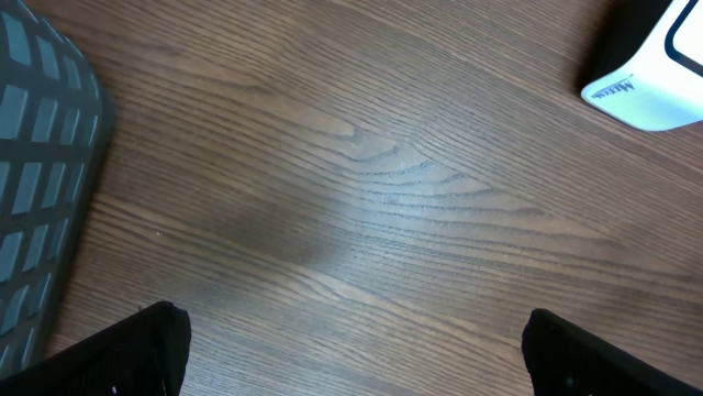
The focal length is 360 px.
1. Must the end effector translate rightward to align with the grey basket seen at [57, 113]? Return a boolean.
False
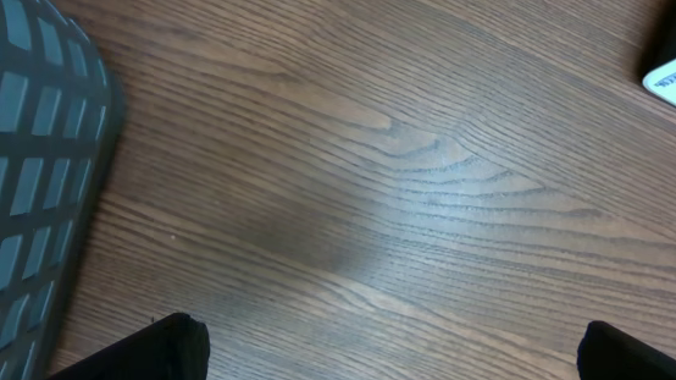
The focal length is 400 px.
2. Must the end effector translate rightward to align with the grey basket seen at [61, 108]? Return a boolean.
False
